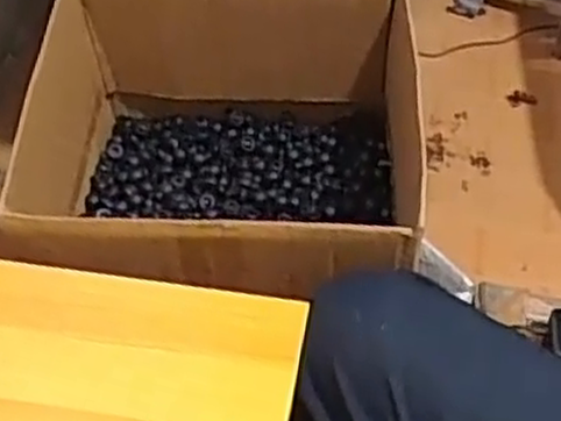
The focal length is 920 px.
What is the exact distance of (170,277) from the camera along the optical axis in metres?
0.63

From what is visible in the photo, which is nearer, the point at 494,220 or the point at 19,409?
the point at 19,409

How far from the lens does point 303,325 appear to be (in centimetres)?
59.3

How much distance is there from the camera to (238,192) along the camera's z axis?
85.1 centimetres

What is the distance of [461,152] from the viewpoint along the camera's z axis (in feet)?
4.42

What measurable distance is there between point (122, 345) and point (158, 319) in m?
0.03

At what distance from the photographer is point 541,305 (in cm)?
91.2

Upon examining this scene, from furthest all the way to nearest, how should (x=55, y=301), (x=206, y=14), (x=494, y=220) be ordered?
(x=494, y=220) → (x=206, y=14) → (x=55, y=301)

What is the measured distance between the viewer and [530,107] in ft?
4.61

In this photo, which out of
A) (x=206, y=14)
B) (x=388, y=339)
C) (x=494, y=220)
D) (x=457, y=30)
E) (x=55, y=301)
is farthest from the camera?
(x=457, y=30)

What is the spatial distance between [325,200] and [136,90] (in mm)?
213

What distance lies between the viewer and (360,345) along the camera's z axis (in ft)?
1.80

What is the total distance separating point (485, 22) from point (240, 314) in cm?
107.0

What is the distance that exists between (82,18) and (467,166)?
0.69m

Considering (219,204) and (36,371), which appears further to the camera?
(219,204)

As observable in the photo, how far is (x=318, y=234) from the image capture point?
2.015ft

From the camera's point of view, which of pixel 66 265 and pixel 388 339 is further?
pixel 66 265

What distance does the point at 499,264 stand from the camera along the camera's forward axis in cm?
124.5

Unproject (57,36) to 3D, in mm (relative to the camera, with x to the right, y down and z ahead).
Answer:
(-198, -155, 821)

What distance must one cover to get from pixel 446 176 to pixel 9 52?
71.5 cm

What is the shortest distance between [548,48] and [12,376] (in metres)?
1.15

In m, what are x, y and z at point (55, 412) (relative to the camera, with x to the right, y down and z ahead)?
(-0.132, 0.118, 0.561)

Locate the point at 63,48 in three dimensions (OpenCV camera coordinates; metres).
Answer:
(-0.194, -0.145, 0.827)
